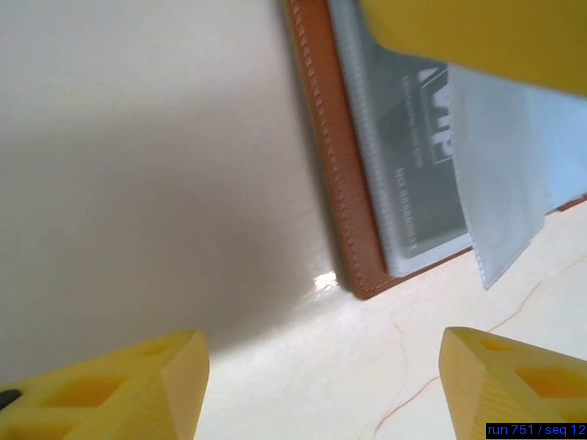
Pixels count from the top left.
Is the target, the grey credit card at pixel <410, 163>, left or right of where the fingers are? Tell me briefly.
Easy: right.
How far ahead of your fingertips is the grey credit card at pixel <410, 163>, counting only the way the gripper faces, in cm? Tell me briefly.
It's 5.3 cm.
